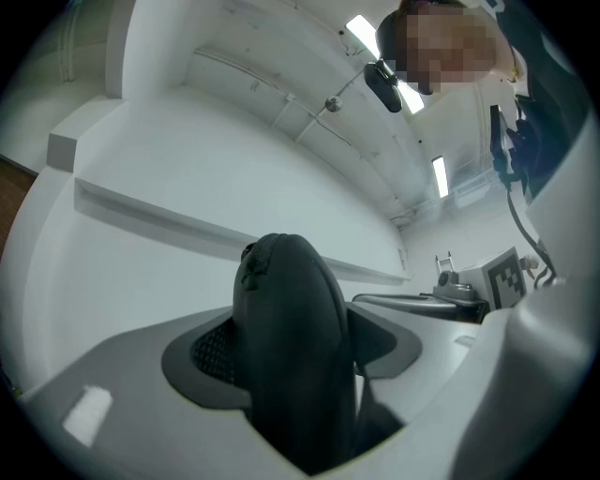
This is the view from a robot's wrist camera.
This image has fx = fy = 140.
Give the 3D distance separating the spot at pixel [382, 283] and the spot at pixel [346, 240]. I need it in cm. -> Somewhere around 125.6 centimeters.
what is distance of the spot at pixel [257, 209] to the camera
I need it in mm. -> 1047 millimeters or so.
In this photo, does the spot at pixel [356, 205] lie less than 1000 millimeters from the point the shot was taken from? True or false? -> False.
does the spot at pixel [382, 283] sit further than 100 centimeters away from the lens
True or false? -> True.
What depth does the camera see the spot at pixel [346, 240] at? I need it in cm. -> Estimated at 167.9 centimeters.
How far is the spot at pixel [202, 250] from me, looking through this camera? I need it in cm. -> The depth is 84.5 centimeters.
